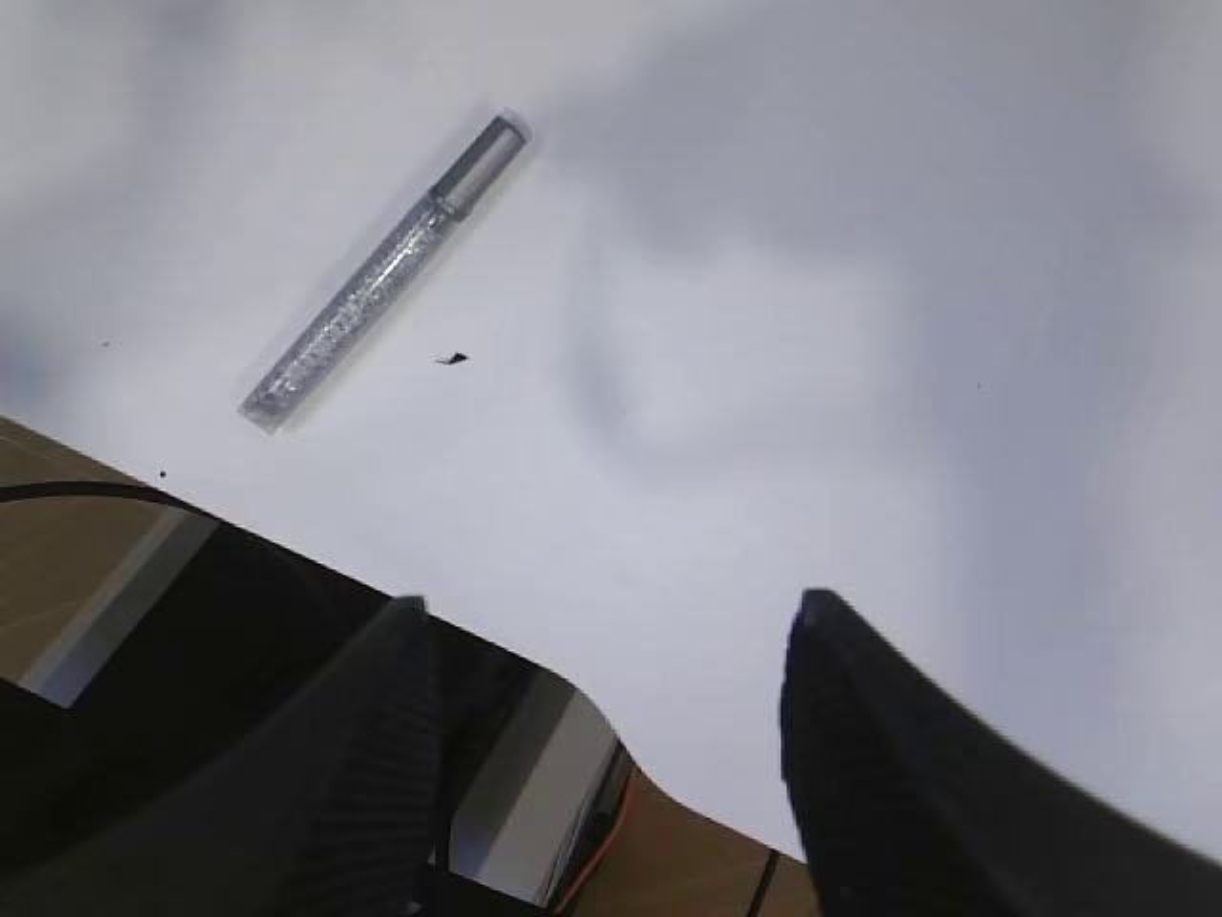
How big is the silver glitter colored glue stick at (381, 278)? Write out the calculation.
Physical size ≈ 12.9 cm
Endpoints: (256, 422), (515, 126)
Size in the image = sqrt((515 - 256)^2 + (422 - 126)^2) = 393 px
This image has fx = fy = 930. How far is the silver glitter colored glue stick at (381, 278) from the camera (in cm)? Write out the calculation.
Distance from the camera = focal length * physical size / size in the image = 930 * 12.9 / 393 = 30.5 cm
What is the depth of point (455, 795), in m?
0.686
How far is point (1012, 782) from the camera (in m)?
0.076
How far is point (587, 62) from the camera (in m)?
0.288
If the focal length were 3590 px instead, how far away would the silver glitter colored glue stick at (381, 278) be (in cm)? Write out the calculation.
Distance from the camera = focal length * physical size / size in the image = 3590 * 12.9 / 393 = 117.8 cm
